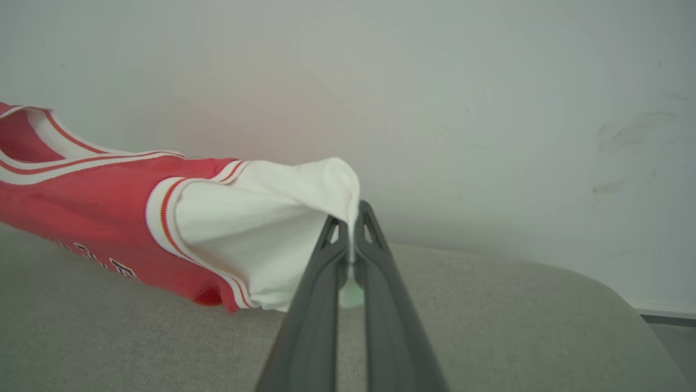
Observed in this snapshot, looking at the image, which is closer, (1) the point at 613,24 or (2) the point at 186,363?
(2) the point at 186,363

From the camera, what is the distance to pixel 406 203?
0.472 meters

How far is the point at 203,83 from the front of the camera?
0.372m

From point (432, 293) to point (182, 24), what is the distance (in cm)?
43.8

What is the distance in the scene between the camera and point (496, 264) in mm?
320

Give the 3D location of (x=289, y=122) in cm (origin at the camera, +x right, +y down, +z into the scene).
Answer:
(-8.5, -10.5, 39.6)

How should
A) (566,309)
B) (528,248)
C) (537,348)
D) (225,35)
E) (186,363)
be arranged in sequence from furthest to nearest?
(528,248)
(225,35)
(566,309)
(537,348)
(186,363)

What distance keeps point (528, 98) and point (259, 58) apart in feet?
1.173

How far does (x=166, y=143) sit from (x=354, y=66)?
340 millimetres

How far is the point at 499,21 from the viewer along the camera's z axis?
0.294 m

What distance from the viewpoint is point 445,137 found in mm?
387

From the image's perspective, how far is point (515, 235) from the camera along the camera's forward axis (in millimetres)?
494

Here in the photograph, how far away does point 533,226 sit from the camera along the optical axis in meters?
0.476

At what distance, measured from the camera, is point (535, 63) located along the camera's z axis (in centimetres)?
31.6

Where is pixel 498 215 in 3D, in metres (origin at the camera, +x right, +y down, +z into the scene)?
(0.273, 0.040, 0.468)

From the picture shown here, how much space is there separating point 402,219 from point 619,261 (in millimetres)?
463

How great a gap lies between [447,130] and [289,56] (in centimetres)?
23.9

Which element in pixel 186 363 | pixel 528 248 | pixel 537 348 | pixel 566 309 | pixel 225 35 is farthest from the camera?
pixel 528 248

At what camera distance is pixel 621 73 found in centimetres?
31.0

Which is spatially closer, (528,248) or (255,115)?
(255,115)

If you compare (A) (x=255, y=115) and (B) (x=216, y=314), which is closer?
(B) (x=216, y=314)

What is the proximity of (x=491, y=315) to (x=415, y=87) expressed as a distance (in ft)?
0.924

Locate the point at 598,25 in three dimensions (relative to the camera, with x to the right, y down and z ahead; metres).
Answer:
(0.288, -0.190, 0.284)
